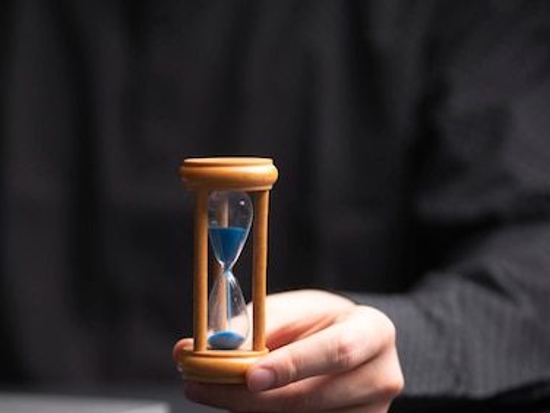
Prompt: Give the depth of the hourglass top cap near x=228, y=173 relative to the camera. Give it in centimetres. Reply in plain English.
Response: The hourglass top cap near x=228, y=173 sits 85.8 centimetres from the camera.

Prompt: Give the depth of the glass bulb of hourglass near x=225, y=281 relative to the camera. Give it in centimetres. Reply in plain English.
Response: The glass bulb of hourglass near x=225, y=281 sits 88.8 centimetres from the camera.

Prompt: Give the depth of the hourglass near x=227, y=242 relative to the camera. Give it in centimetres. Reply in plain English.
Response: The hourglass near x=227, y=242 sits 87.5 centimetres from the camera.

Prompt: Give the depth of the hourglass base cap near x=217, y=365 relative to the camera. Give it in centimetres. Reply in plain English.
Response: The hourglass base cap near x=217, y=365 sits 86.7 centimetres from the camera.

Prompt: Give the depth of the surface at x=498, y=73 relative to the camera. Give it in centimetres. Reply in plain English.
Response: The surface at x=498, y=73 sits 121.3 centimetres from the camera.

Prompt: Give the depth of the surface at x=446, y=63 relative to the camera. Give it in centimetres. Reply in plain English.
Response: The surface at x=446, y=63 sits 123.1 centimetres from the camera.

